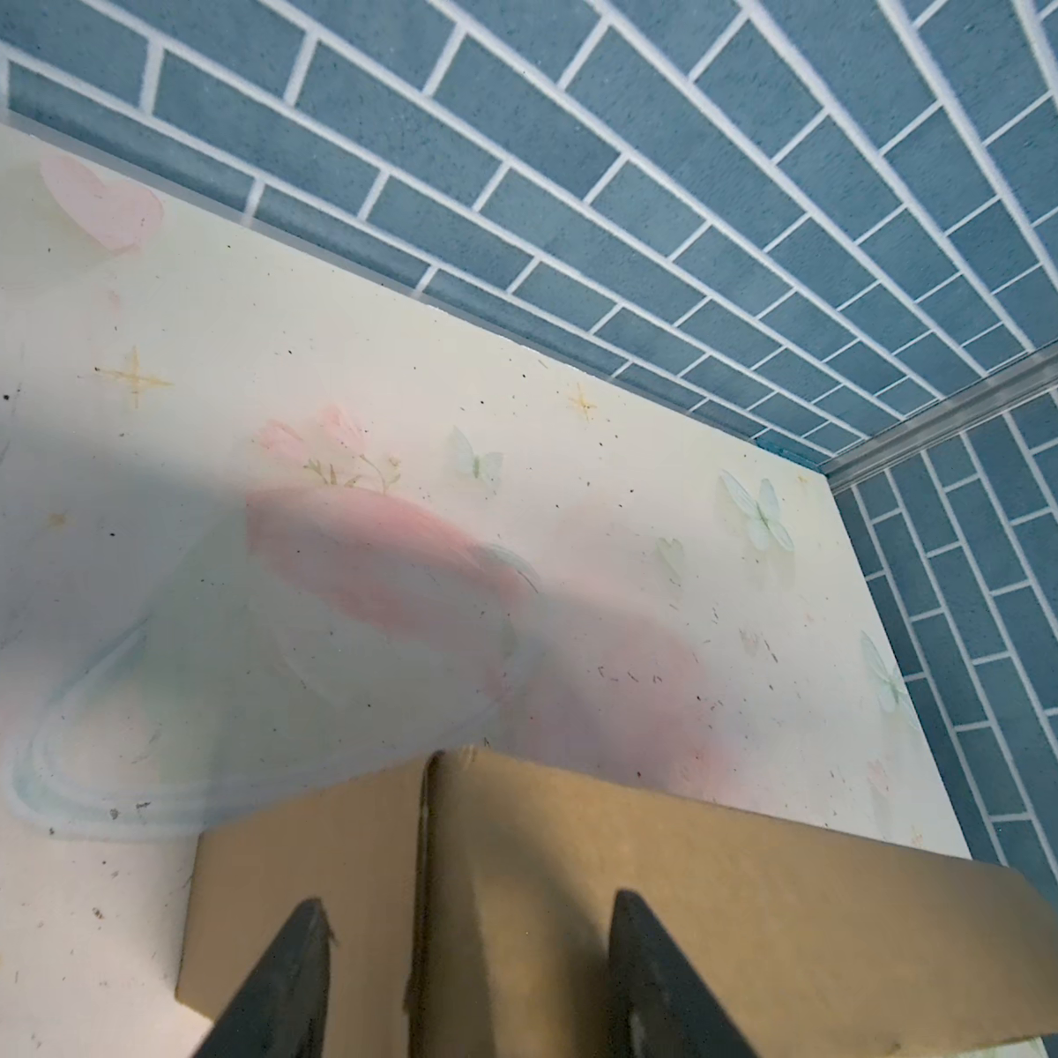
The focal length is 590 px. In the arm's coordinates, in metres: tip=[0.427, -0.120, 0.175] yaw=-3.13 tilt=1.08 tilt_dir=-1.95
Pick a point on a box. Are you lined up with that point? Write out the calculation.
Box: at (859, 945)
Going straight down, the gripper lands at: (457, 922)
Error right in the picture ~ 0.107 m
Error up in the picture ~ -0.006 m
Picture right, in the arm's axes = (cos(yaw), sin(yaw)) = (cos(-3.13), sin(-3.13)) = (-1.000, -0.012)
Picture up, in the arm's axes = (-sin(yaw), cos(yaw)) = (0.012, -1.000)
Move = error right * picture right + error up * picture up = 0.107 * (-1.000, -0.012) + (-0.006) * (0.012, -1.000) = (-0.107, 0.005) m
Goal = tip + move = (0.427, -0.120) + (-0.107, 0.005) = (0.320, -0.115) m
Length of the move = sqrt((-0.107)**2 + 0.005**2) = 0.107 m
Lined up (within 0.02 m)? 0.107 >= 0.02, so no
